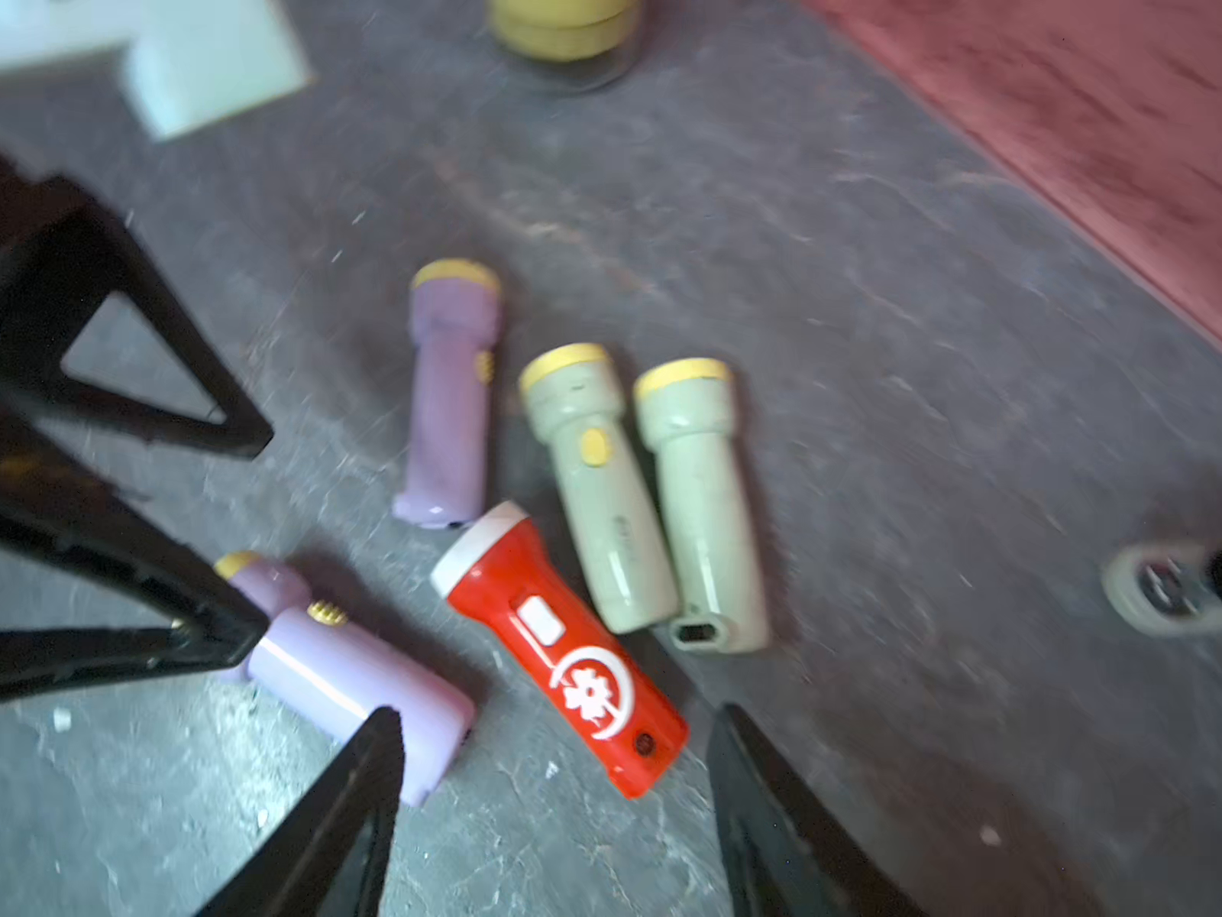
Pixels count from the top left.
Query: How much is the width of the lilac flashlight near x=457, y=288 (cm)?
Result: Probably around 4 centimetres.
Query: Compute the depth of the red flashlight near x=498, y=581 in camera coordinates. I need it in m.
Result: 0.20 metres.
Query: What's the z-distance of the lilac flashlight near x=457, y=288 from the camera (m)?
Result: Approximately 0.25 metres.
